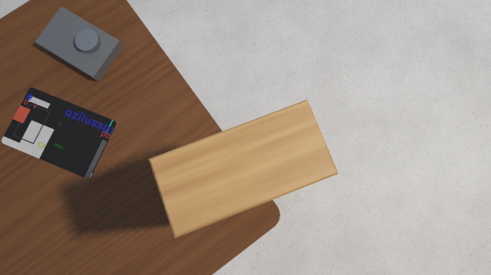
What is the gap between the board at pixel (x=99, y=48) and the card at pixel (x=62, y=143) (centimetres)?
2.7 centimeters.
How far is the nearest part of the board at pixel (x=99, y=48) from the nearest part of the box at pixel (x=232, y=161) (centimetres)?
13.2 centimeters.
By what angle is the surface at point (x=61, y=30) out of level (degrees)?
0 deg.
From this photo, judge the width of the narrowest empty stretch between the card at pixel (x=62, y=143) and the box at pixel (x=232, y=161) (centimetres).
9.2 centimeters.
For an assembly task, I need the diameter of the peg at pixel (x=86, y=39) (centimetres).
2.0 centimeters.
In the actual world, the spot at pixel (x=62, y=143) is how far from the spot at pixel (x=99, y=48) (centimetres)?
8.8 centimeters.
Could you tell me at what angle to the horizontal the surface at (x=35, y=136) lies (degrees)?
0 deg.
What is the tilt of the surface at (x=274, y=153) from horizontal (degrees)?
0 deg.
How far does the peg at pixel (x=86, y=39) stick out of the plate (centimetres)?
0.8 centimeters.
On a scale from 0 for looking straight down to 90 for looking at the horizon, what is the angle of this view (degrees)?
8 deg.
